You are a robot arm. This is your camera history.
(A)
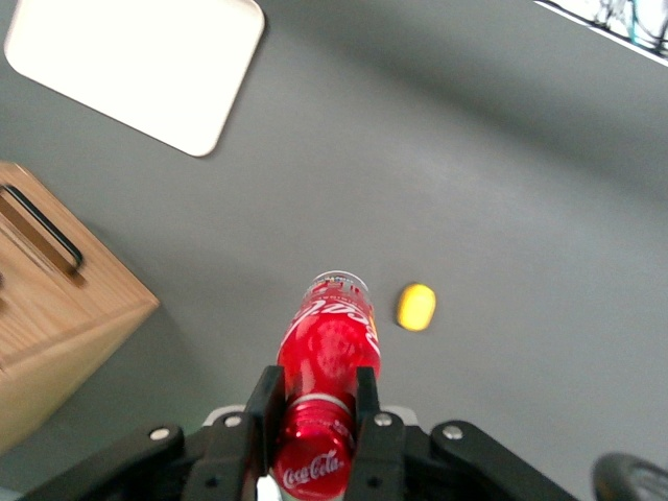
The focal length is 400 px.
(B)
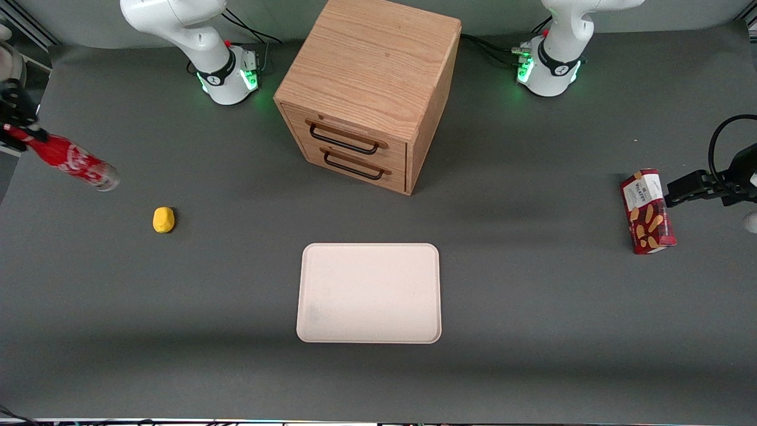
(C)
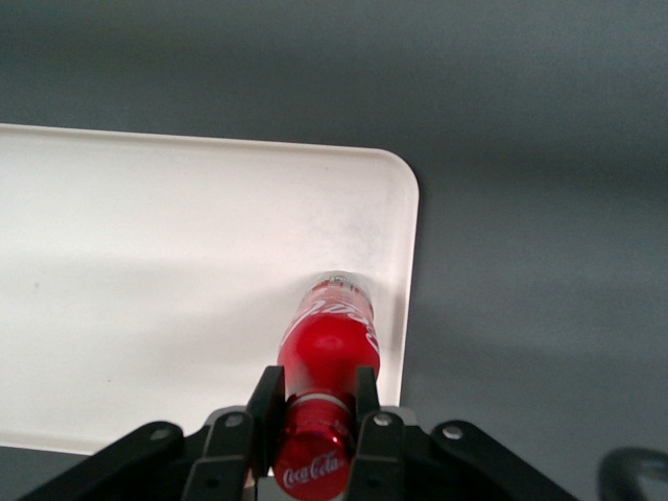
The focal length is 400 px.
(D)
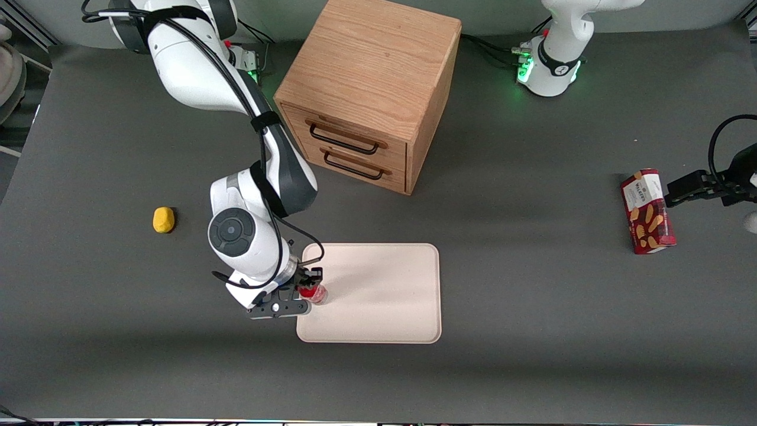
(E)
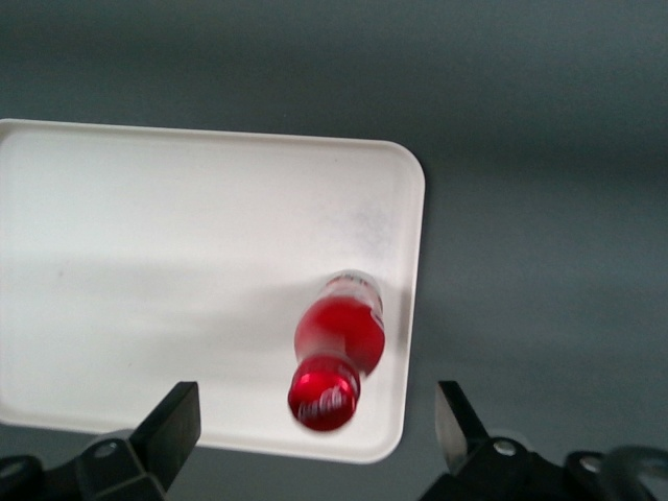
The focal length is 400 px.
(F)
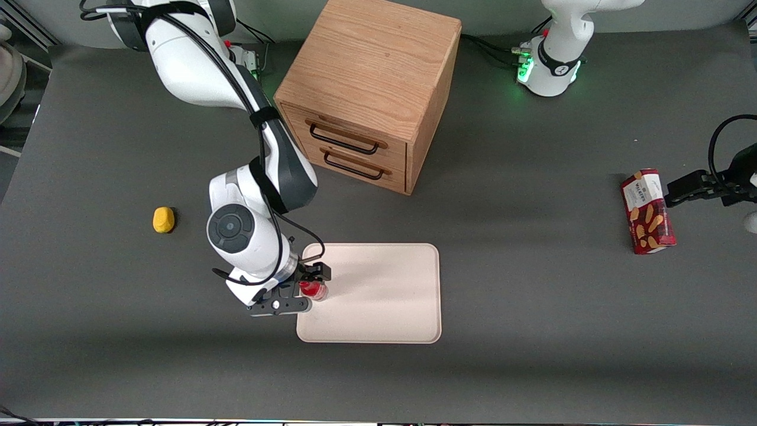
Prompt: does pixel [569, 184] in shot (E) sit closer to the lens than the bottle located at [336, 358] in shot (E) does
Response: no

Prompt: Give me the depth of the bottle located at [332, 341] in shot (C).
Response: 17.6 centimetres

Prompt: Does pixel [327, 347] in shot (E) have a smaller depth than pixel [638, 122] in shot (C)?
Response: yes

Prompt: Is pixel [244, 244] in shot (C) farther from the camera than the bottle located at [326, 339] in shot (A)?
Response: yes

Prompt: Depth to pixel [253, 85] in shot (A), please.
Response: 66.2 centimetres

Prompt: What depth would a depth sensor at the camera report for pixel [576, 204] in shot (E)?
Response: 31.7 centimetres

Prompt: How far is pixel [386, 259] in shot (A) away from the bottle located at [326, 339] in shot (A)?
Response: 53.3 centimetres

